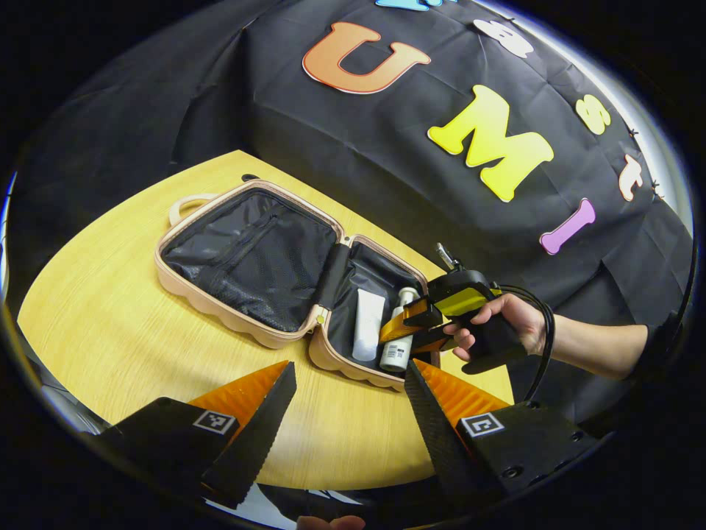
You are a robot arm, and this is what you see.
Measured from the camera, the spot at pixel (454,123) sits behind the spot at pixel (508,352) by 10.1 inches.
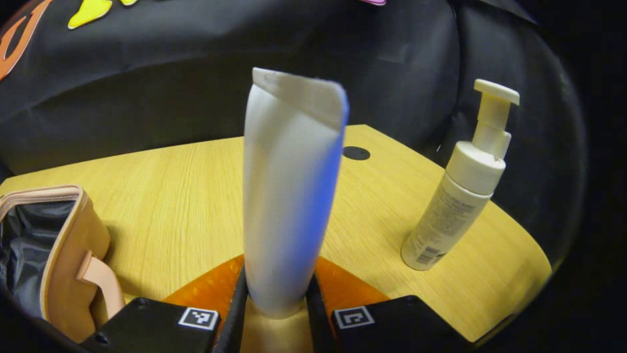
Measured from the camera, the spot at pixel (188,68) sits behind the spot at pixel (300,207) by 7.6 inches.
